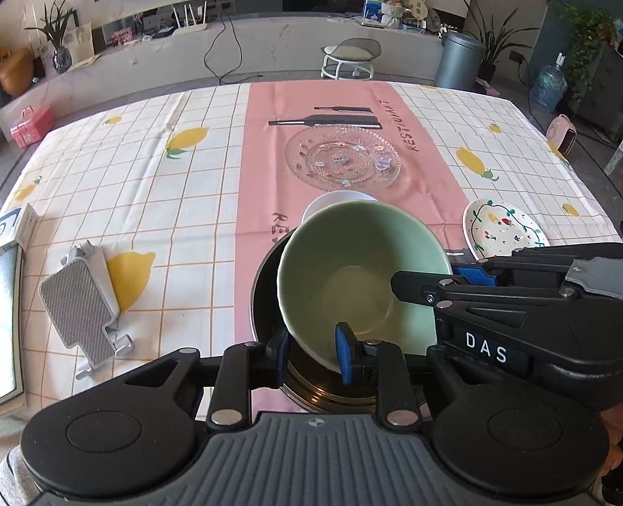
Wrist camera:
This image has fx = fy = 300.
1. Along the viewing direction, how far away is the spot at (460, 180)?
38.1 cm
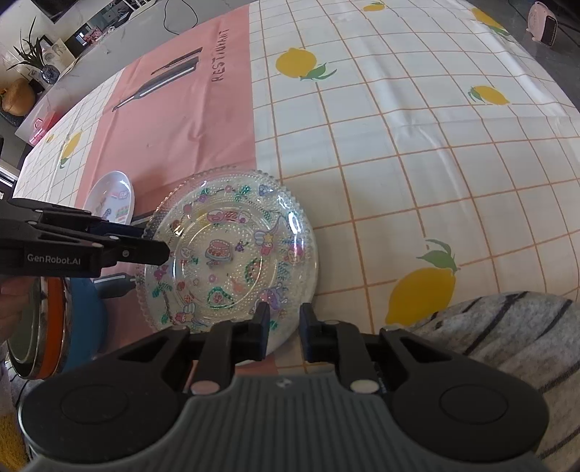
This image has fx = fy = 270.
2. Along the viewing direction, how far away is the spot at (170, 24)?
110.5 cm
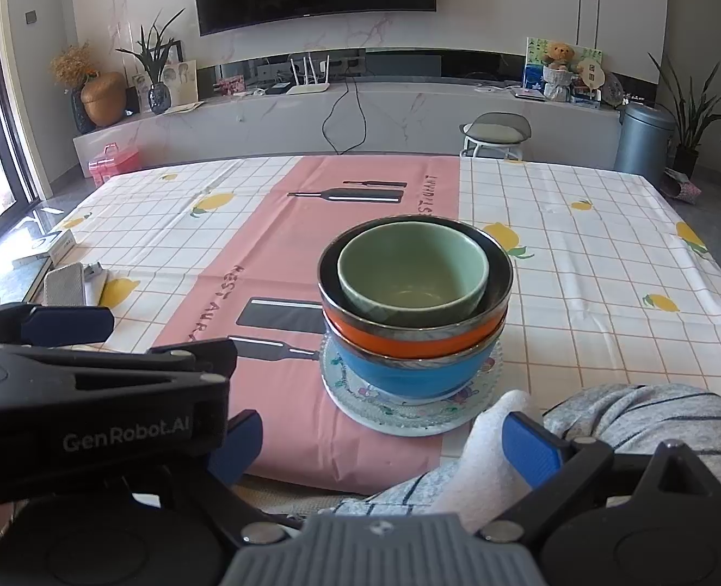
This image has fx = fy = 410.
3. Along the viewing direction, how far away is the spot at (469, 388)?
29.7 cm
